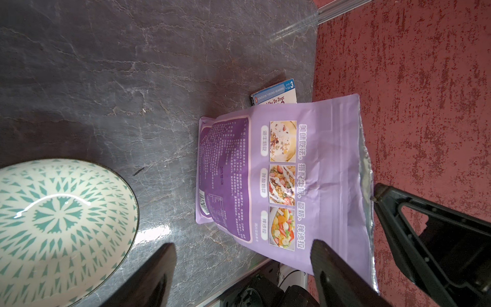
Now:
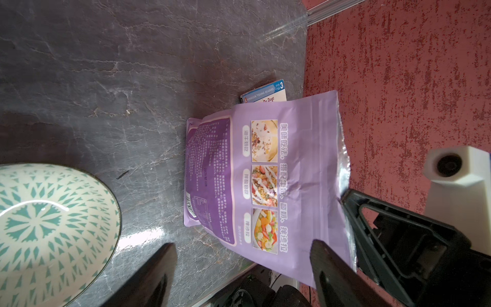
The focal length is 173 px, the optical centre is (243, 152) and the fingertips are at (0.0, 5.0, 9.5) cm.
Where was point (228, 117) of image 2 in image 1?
[246, 117]
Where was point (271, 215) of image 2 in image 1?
[288, 213]
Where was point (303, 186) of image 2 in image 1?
[322, 186]
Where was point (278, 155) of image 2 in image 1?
[296, 155]
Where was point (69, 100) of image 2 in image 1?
[90, 99]
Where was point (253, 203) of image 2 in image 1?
[270, 202]
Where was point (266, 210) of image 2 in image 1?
[283, 209]
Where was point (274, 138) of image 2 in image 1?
[292, 139]
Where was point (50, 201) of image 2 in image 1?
[73, 195]
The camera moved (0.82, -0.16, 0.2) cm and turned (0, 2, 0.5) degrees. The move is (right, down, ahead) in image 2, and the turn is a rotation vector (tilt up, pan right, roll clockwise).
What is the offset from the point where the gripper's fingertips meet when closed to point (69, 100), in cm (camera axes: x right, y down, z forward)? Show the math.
In image 1: (90, 99)
Lens distortion: small
Corrected for the turn = (90, 99) rotated by (0, -2, -0.5) degrees = (78, 99)
Parallax in x = 78 - 69 = 9 px, too small to triangulate
Depth: about 18.1 cm
Right of the camera: about -18.3 cm
Down from the camera: about -5.1 cm
From the fingertips = (right, down, depth) - fingertips = (-18.3, -5.1, 18.1) - (0.0, 5.0, 9.5) = (-18.3, -10.1, 8.6) cm
Between the fingers? no
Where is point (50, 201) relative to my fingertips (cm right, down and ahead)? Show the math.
In image 1: (73, 195)
Lens distortion: small
Corrected for the turn = (73, 195) rotated by (0, -2, -0.5) degrees = (61, 198)
Parallax in x = 61 - 50 = 11 px
Pixels from centre = 61 - 243 = -182 px
Depth = (focal length * move right - pixels from centre * move ahead) / parallax = (173 * 0.82 - (-182) * 0.2) / 11 = (141.86 - (-36.4)) / 11 = 178.26 / 11 = 16.2 cm
Right of the camera: about -18.2 cm
Down from the camera: about 4.3 cm
From the fingertips = (right, down, depth) - fingertips = (-18.2, 4.3, 16.2) - (0.0, 5.0, 9.5) = (-18.2, -0.7, 6.7) cm
Between the fingers? no
